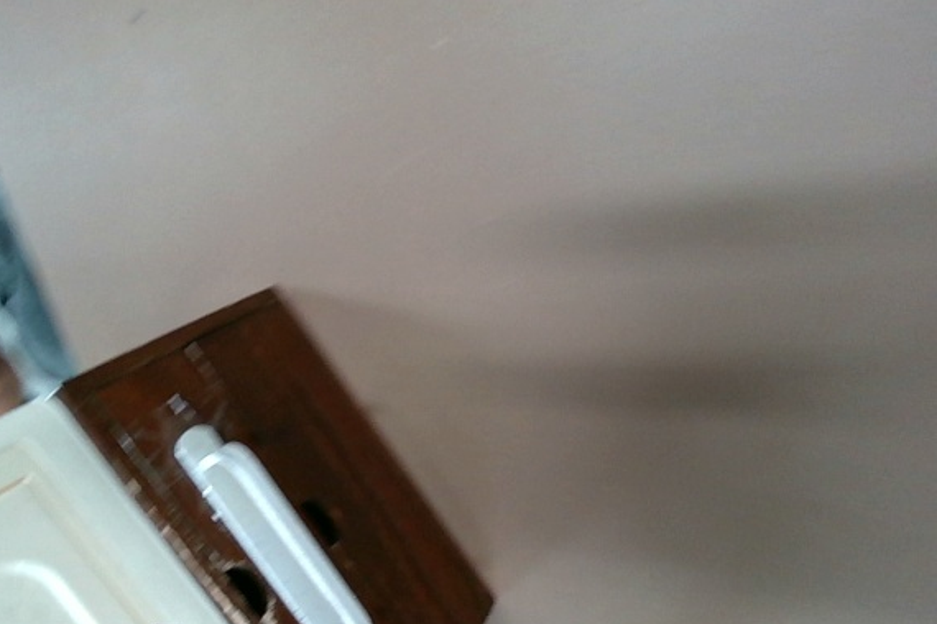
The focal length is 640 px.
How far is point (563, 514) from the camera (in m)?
0.520
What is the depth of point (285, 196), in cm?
49.3
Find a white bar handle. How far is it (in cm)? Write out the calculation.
Location: (276, 559)
Edge pixels: (256, 566), (306, 529)
Apparent size = √((306 - 256)² + (566 - 529)²) = 62 px
Actual size ≈ 4.2 cm
Depth = focal length × actual size / apparent size = 640 × 4.2 / 62 = 43.4 cm
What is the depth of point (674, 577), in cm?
49.9
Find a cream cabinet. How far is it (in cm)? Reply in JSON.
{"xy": [0, 608], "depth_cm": 33.1}
